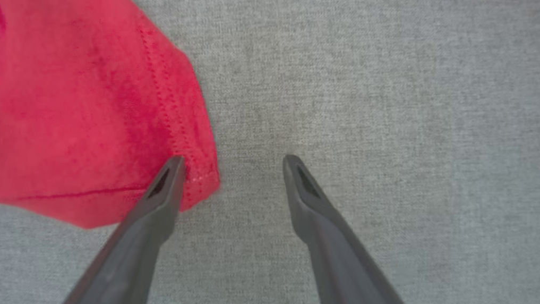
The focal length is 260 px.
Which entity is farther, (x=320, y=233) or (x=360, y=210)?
(x=360, y=210)

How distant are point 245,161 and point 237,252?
38 mm

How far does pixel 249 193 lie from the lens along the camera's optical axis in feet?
0.352

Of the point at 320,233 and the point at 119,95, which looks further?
the point at 119,95

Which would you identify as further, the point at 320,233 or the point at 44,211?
the point at 44,211

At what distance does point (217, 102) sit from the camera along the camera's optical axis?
4.27 inches

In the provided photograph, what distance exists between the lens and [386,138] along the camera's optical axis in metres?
0.112

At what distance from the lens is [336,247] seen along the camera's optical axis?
0.069m

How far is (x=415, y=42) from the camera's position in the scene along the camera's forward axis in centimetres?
11.5

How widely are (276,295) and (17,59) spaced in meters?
0.151

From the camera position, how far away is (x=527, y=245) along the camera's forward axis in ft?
0.357

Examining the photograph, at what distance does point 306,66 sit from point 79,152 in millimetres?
105

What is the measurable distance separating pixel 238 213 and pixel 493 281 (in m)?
0.107

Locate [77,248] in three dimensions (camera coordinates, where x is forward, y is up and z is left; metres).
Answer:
(0.103, -0.043, 0.085)

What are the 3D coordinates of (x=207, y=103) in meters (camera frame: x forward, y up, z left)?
(0.108, 0.021, 0.027)

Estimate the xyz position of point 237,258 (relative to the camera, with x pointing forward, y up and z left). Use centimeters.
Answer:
(10.5, -4.4, 1.4)

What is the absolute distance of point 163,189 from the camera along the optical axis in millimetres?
84

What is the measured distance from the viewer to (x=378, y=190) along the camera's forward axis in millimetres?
110

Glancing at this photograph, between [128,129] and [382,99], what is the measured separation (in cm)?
10.9

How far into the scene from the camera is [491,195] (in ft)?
0.362

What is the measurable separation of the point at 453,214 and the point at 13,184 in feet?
0.632
